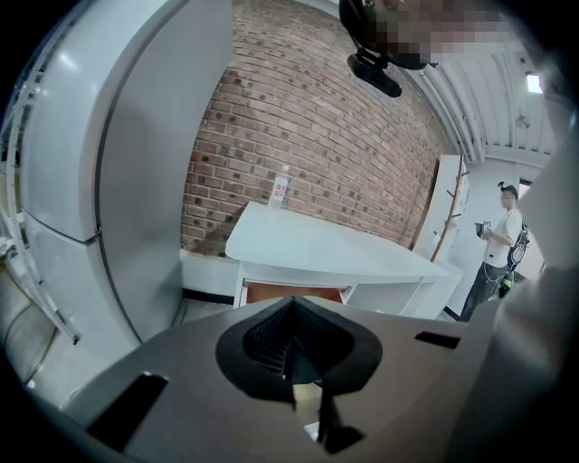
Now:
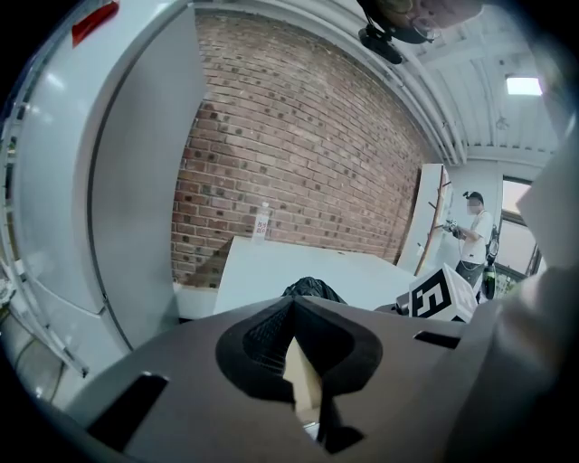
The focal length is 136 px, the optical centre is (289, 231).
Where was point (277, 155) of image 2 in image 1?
[299, 123]
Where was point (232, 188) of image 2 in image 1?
[251, 151]
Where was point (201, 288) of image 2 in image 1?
[209, 256]
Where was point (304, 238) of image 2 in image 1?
[321, 211]
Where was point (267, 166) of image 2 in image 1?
[288, 132]
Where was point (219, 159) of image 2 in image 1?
[240, 121]
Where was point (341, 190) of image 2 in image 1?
[361, 166]
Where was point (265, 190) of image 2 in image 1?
[285, 156]
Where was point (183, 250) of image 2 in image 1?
[194, 214]
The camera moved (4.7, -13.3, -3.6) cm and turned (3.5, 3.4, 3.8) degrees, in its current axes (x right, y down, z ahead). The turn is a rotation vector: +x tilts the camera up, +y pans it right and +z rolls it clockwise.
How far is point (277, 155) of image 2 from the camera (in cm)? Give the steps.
Same point in image 1: (299, 123)
Lens distortion: too large to triangulate
Estimated depth ≈ 71.8 cm
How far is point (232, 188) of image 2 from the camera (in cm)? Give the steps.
Same point in image 1: (251, 151)
Lens distortion: too large to triangulate
Estimated depth ≈ 68.9 cm
